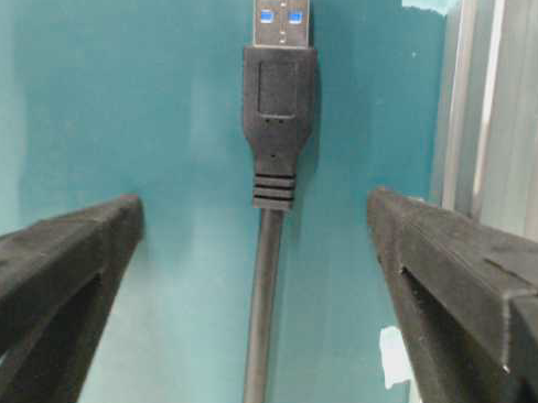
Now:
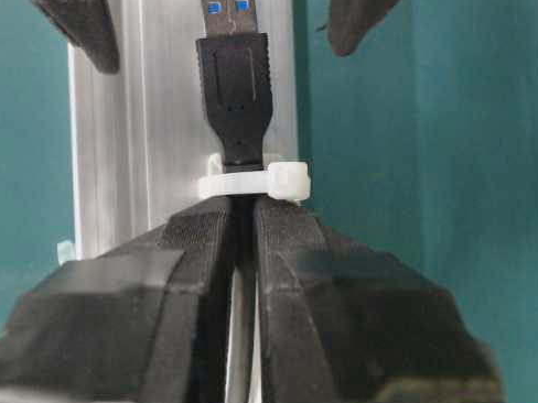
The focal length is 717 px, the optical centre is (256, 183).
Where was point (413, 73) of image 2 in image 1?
out of view
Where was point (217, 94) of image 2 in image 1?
moved
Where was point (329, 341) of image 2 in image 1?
on the gripper
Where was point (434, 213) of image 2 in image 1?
out of view
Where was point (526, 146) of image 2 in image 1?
out of view
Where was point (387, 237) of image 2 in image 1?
out of view
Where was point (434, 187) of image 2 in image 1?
out of view
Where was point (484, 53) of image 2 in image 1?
out of view
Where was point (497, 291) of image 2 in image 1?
out of view
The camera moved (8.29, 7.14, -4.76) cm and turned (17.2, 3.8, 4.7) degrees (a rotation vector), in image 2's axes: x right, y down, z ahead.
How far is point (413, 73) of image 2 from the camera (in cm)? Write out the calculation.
Same point in image 1: out of view, so can't triangulate
Estimated depth ≈ 22.7 cm
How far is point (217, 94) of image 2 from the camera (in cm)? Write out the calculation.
Same point in image 1: it moved, so can't triangulate
Estimated depth ≈ 15.3 cm
